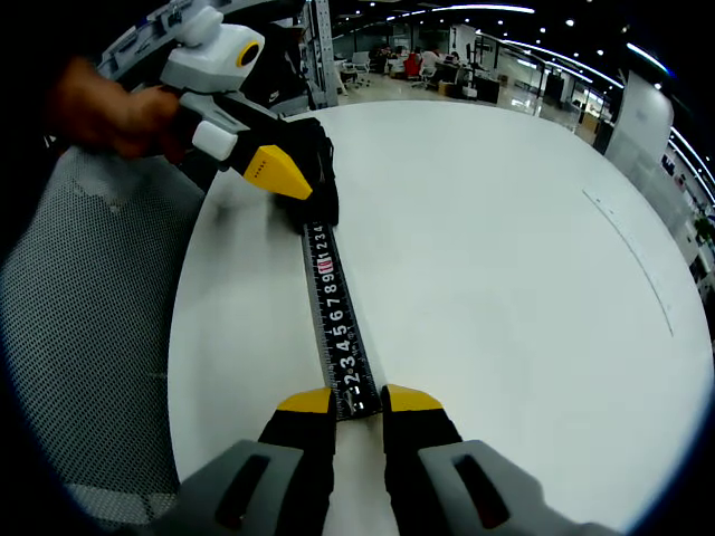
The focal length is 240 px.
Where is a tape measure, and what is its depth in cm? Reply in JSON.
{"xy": [343, 360], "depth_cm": 12.2}
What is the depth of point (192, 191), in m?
0.257
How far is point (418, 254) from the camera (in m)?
0.182
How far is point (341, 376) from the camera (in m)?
0.116
